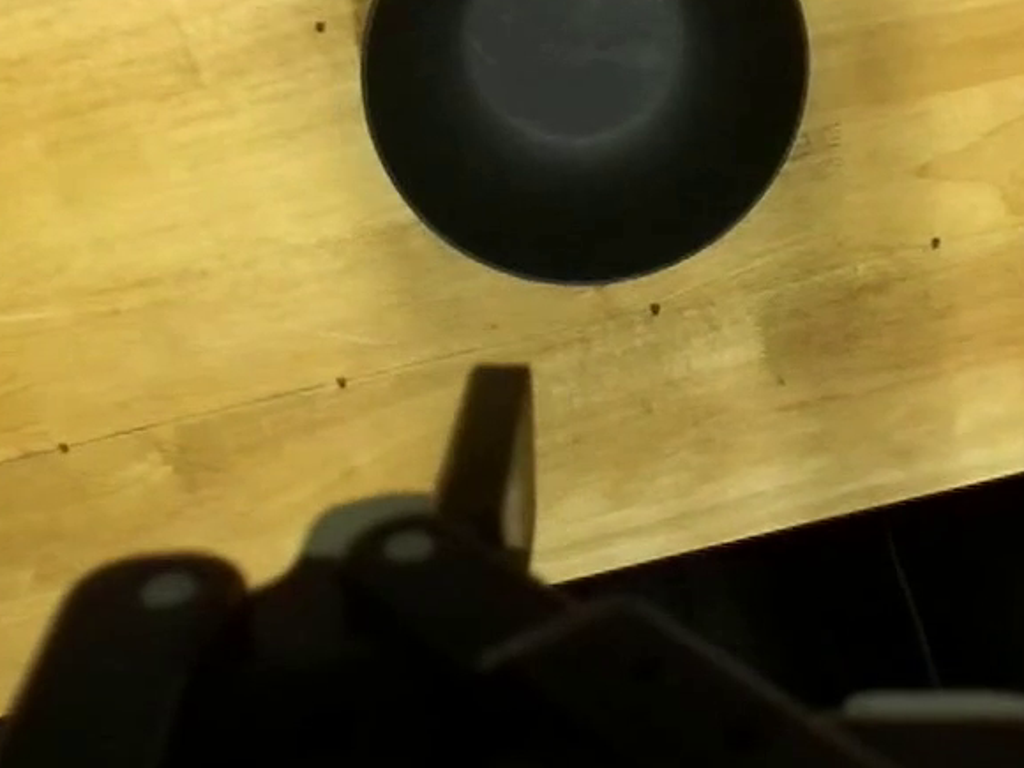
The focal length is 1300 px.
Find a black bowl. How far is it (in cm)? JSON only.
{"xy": [585, 41], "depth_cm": 52.3}
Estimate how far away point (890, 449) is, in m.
0.64
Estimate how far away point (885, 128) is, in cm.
56.6
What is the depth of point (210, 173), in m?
0.54
